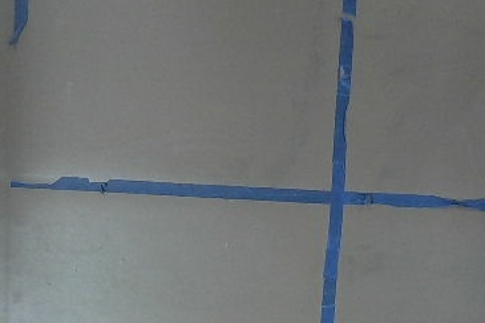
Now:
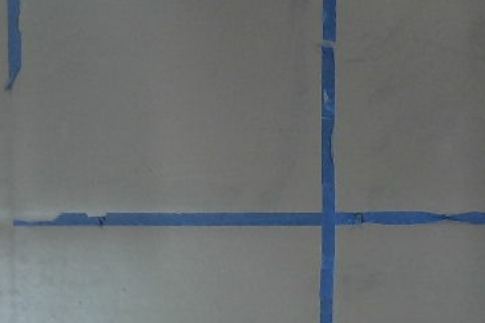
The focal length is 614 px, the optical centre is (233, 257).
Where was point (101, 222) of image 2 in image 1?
[103, 188]
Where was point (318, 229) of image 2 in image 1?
[326, 207]
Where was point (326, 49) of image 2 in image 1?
[345, 23]
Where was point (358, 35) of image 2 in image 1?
[378, 10]
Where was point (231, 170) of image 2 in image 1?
[241, 142]
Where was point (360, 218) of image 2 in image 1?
[370, 199]
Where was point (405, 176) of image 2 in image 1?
[418, 158]
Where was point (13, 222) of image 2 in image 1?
[11, 183]
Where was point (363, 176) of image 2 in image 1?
[375, 155]
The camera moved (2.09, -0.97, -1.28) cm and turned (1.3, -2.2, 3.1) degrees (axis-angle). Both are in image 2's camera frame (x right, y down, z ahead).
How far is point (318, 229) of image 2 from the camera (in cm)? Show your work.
In image 1: (326, 207)
Lens distortion: small
Without the rotation = (326, 207) rotated by (-1.3, 2.2, -3.1) degrees = (348, 215)
Disparity in x = 348 - 318 = 30 px
Pixels from centre = 348 - 233 = 115 px
Depth = (focal length · move right - pixels from centre · move ahead) / disparity = (614 · 2.09 - 115 · (-1.28)) / 30 = (1283.26 - (-147.2)) / 30 = 1430.46 / 30 = 47.7 cm
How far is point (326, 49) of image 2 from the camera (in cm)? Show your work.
In image 1: (345, 23)
Lens distortion: small
Without the rotation = (345, 23) rotated by (-1.3, 2.2, -3.1) degrees = (356, 31)
Disparity in x = 356 - 326 = 30 px
Pixels from centre = 356 - 233 = 123 px
Depth = (focal length · move right - pixels from centre · move ahead) / disparity = (614 · 2.09 - 123 · (-1.28)) / 30 = (1283.26 - (-157.44)) / 30 = 1440.7 / 30 = 48.0 cm
